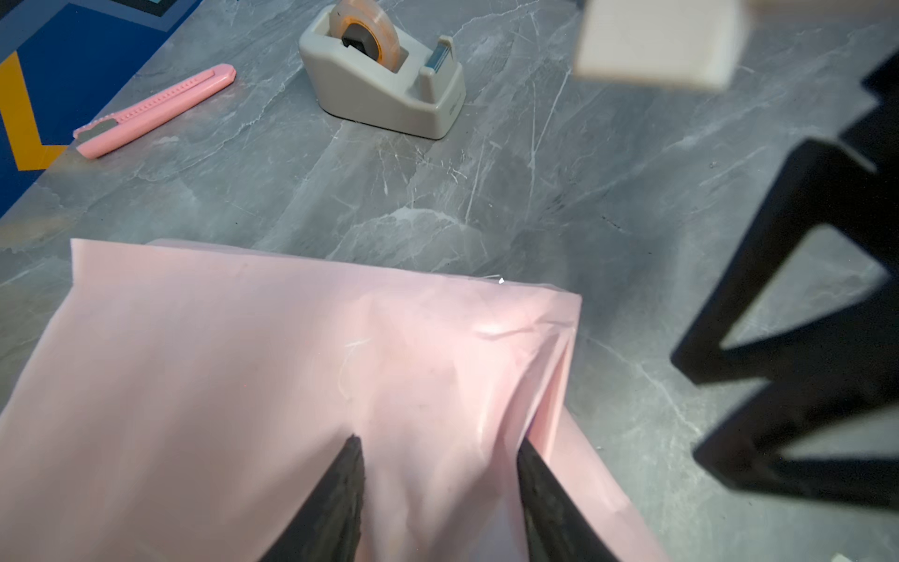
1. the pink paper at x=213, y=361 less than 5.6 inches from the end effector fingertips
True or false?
true
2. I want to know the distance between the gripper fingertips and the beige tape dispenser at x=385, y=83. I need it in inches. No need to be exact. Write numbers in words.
nine inches
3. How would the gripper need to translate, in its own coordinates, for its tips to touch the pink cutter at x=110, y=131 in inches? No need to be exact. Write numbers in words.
left eleven inches, up three inches and forward nine inches
